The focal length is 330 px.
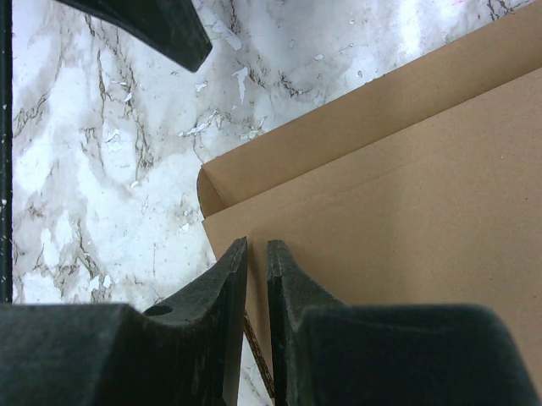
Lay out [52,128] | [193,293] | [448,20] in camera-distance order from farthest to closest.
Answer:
[52,128] → [448,20] → [193,293]

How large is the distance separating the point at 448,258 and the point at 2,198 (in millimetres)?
289

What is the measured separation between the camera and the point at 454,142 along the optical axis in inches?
5.12

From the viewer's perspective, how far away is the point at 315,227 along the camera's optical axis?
14.6 centimetres

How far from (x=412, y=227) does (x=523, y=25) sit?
0.10m

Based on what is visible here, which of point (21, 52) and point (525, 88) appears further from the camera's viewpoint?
point (21, 52)

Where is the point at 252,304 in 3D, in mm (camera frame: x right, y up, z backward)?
(-9, -46, -156)

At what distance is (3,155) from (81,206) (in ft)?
0.26

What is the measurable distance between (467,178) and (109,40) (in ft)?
0.72

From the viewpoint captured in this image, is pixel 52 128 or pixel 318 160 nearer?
pixel 318 160

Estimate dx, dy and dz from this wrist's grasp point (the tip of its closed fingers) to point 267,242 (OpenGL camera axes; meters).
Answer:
(0.004, 0.001, -0.004)

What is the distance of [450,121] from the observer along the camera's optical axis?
13.1cm

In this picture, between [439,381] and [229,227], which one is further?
[229,227]

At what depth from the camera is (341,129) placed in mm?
166

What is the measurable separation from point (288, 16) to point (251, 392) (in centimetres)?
21.3

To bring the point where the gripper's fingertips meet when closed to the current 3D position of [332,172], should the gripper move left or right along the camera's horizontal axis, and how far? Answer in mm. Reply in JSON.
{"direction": "right", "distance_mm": 33}

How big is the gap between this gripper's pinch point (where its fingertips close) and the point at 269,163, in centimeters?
4.8

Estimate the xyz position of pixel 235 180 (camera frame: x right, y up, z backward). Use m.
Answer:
(-0.020, 0.013, -0.180)

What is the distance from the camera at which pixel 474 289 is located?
12.9cm

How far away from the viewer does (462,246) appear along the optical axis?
0.13 meters

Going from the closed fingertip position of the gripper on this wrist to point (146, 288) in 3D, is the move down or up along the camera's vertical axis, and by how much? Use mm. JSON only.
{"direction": "down", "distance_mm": 35}

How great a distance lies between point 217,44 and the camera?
19.2 cm

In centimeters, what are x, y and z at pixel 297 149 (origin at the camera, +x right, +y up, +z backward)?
(1.3, 2.8, -17.1)

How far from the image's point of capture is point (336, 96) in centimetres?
17.4

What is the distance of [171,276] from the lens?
0.20 metres

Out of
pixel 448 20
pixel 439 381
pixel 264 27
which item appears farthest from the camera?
pixel 264 27

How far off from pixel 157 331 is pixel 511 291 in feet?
0.45
